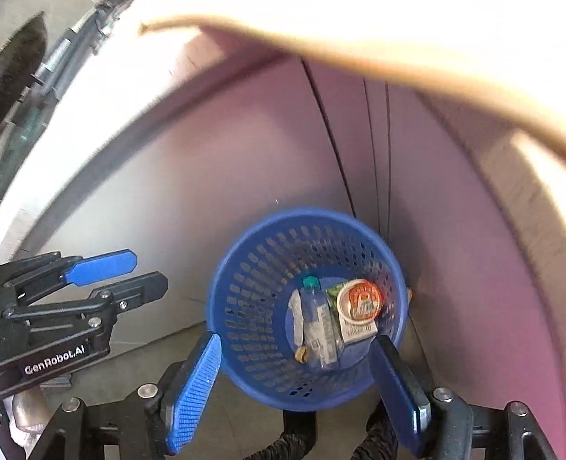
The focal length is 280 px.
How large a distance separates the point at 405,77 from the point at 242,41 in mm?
132

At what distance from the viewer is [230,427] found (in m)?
0.79

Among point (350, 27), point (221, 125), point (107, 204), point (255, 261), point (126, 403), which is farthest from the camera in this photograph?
point (255, 261)

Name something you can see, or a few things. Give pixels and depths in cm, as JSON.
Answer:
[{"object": "basket", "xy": [306, 306], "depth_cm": 54.4}]

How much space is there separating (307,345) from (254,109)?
1.436 ft

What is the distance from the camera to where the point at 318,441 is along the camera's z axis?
69.2cm

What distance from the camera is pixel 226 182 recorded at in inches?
12.84

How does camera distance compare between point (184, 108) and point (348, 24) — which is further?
point (184, 108)

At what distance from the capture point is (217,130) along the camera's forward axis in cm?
25.1

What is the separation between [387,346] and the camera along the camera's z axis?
9.3cm

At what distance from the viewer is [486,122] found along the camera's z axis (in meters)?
0.07

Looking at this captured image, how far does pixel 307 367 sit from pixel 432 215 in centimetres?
38.3

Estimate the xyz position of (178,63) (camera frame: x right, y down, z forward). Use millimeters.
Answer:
(-71, -116, 159)

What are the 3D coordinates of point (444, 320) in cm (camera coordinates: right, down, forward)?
(22.0, 11.8, 32.4)

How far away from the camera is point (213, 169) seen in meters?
0.30

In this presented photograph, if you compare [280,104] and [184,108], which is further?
[280,104]

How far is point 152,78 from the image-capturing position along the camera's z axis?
161 mm

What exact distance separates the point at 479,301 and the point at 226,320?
31.2 cm
